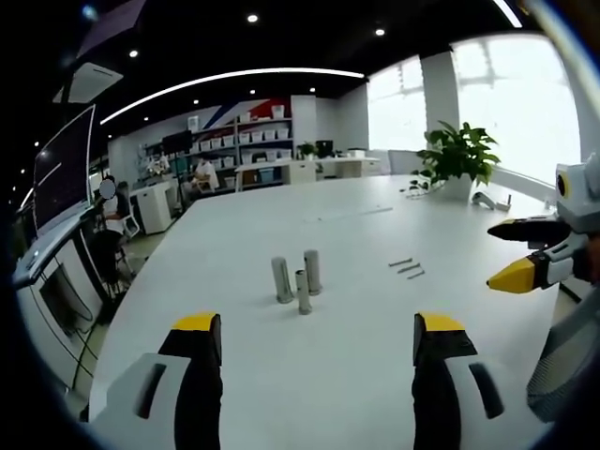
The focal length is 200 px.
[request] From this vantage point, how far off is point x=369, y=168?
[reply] ~318 centimetres
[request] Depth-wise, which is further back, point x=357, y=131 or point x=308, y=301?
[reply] point x=357, y=131
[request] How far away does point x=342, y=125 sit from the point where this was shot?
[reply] ~504 centimetres
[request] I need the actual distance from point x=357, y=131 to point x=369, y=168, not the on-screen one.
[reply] ~188 centimetres
